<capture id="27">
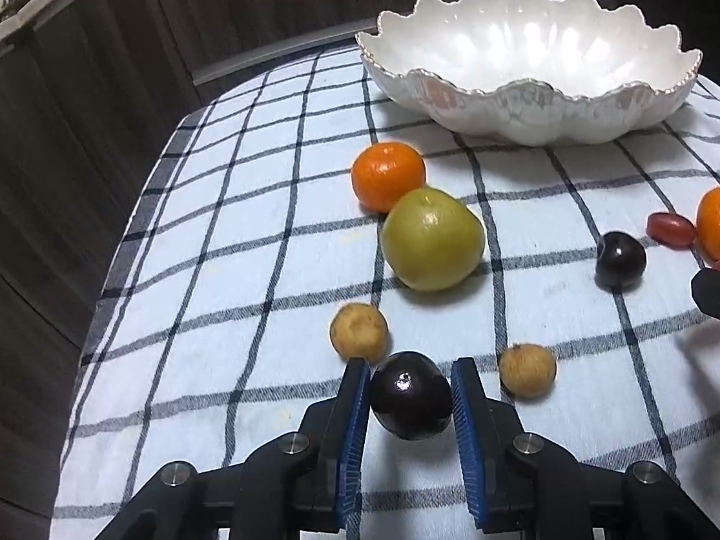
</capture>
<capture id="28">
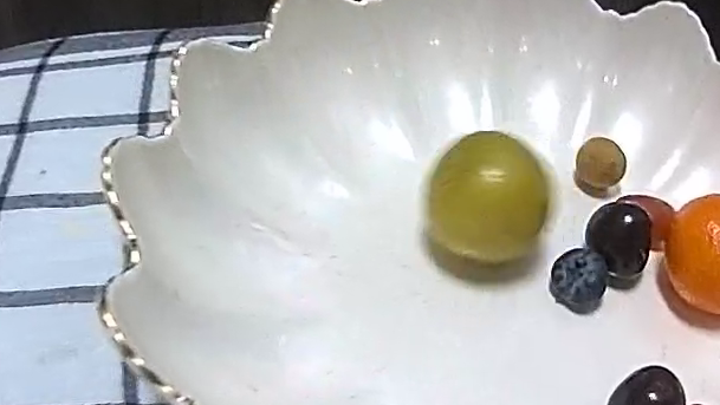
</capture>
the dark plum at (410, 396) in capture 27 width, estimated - 0.025 metres
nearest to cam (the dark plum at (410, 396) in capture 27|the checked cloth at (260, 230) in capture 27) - the dark plum
